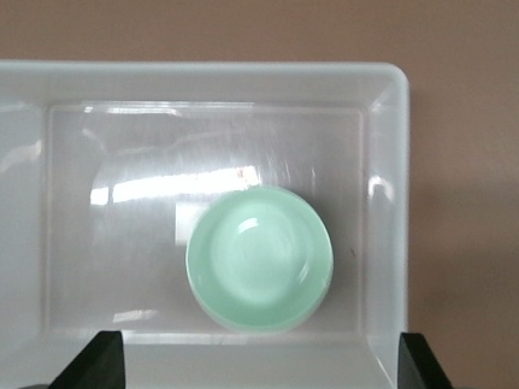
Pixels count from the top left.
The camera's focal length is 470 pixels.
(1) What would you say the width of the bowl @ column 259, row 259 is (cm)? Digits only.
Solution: 12.5
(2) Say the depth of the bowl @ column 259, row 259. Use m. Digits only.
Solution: 0.429
